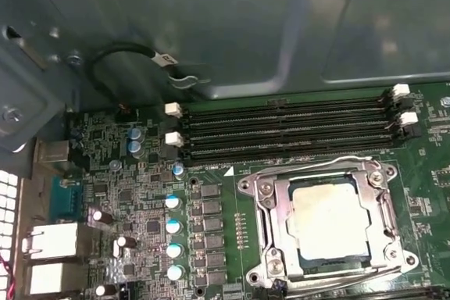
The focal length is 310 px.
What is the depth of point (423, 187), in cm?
19.9
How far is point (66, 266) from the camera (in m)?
0.160
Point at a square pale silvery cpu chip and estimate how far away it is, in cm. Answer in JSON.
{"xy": [327, 219], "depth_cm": 18.5}
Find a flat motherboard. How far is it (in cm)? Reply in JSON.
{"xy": [444, 184], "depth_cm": 20.0}
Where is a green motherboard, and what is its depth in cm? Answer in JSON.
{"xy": [211, 223], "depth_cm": 18.5}
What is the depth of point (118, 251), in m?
0.183
